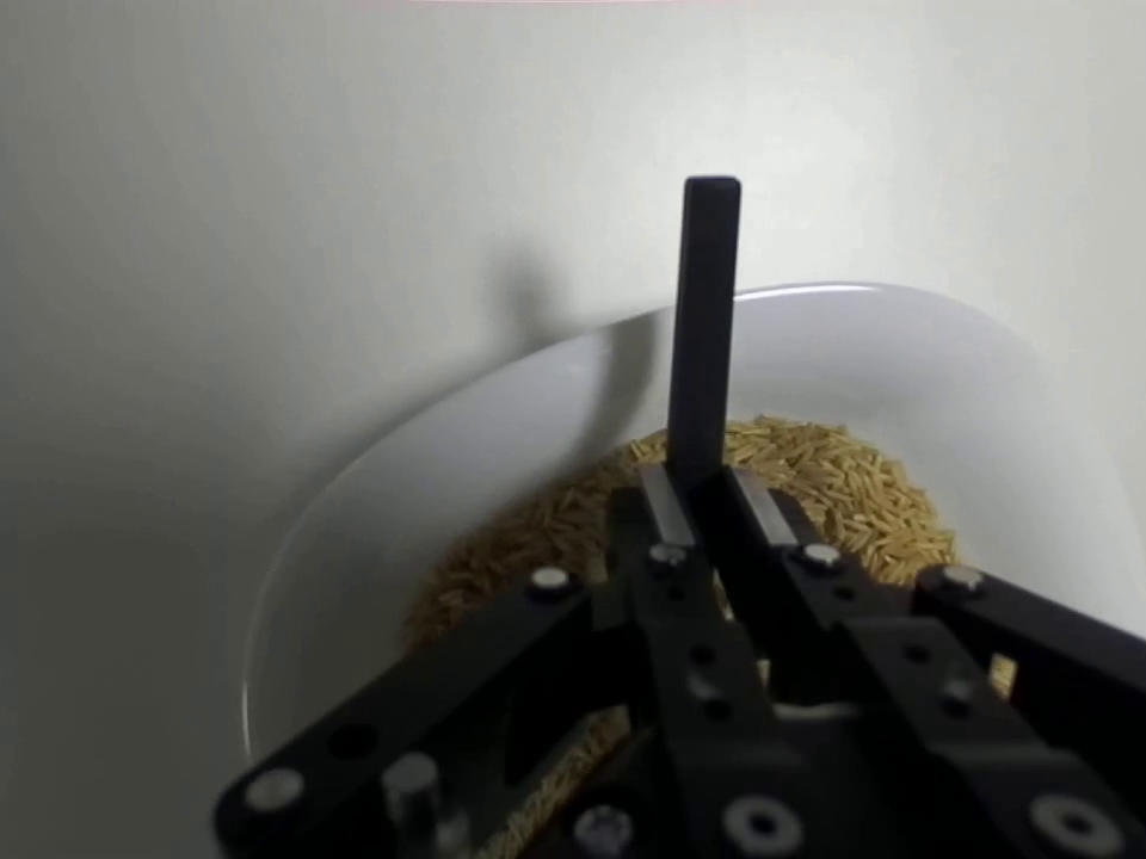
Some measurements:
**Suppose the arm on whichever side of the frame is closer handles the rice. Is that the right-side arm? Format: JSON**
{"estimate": "yes"}

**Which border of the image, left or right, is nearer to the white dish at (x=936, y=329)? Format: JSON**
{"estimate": "right"}

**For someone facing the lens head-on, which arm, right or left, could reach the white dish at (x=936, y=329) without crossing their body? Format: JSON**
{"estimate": "left"}

